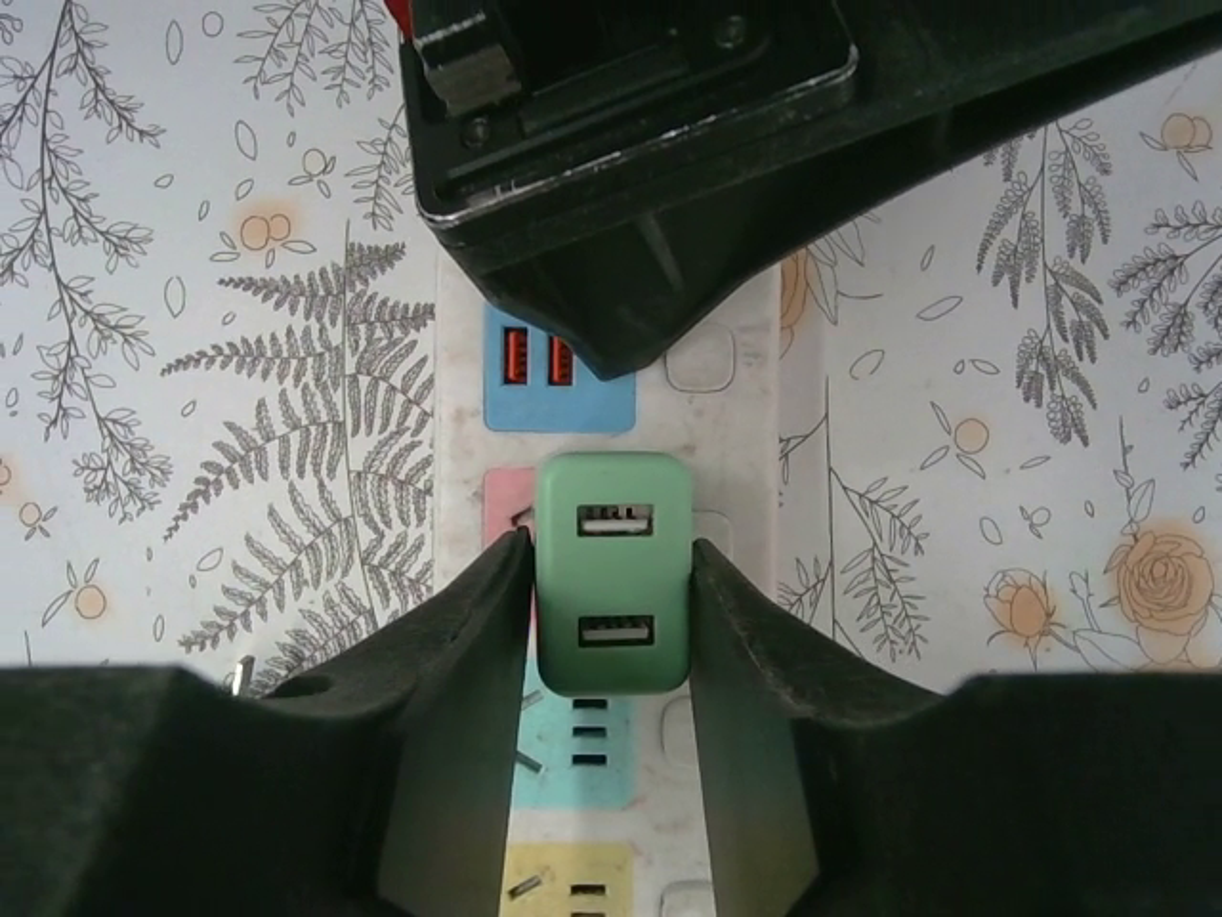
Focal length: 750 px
Q1. real length of the teal plug?
[A] 4 cm
[B] 18 cm
[C] 8 cm
A1. A

Q2. Does the teal plug stretch wider than 1 cm?
[A] Yes
[B] No
A2. A

